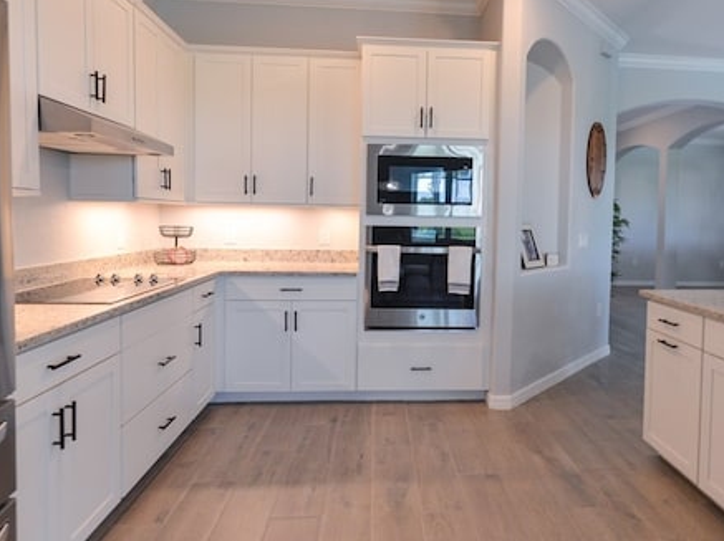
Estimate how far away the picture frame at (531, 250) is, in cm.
375.4
